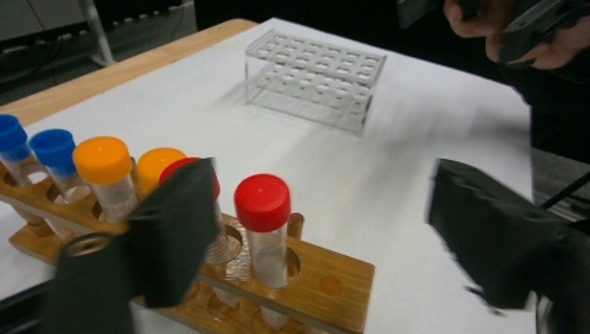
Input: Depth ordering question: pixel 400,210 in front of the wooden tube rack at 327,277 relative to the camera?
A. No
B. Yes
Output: A
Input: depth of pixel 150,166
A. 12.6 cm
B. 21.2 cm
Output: A
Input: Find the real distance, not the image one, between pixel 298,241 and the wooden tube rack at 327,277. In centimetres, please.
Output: 2.3 cm
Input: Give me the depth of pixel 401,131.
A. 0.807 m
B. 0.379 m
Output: B
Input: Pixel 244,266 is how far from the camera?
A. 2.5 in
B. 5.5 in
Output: B
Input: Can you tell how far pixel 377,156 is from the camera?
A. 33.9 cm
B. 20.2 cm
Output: A
